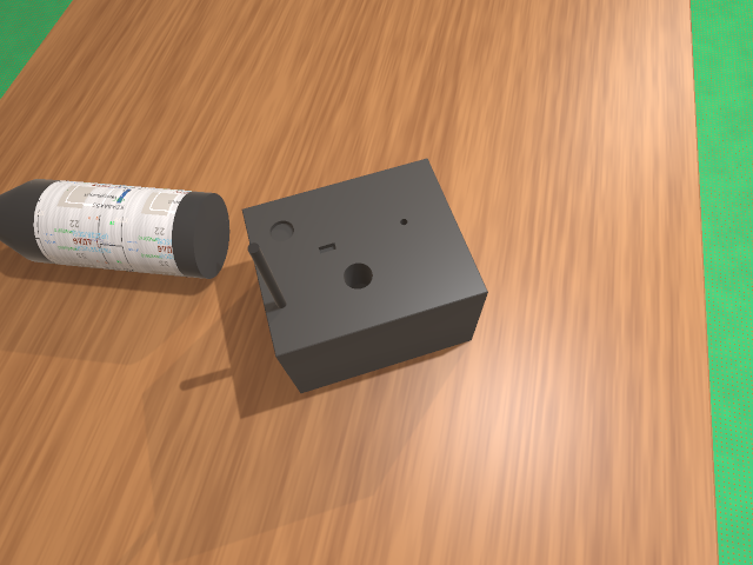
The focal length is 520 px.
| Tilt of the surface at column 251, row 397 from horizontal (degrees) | 0 degrees |
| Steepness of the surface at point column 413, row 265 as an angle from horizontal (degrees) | 0 degrees |
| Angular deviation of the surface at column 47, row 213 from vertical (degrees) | 71 degrees |
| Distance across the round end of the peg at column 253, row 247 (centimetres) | 0.5 cm |
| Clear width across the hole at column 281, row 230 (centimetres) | 1.5 cm |
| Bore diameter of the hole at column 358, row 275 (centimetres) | 1.7 cm |
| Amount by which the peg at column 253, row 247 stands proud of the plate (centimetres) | 6.2 cm |
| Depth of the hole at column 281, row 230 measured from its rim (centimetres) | 0.3 cm |
